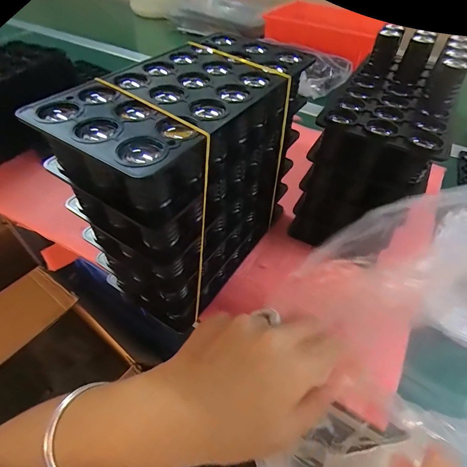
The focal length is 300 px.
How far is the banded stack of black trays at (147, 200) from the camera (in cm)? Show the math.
Edge pixels: (76, 198), (313, 57)
Physical span ~ 24.2 cm
Span in pixels = sqrt((313 - 76)**2 + (198 - 57)**2) = 276 px
Distance from the camera = focal length * physical span / span in pixels = 300 * 24.2 / 276 = 26.3 cm
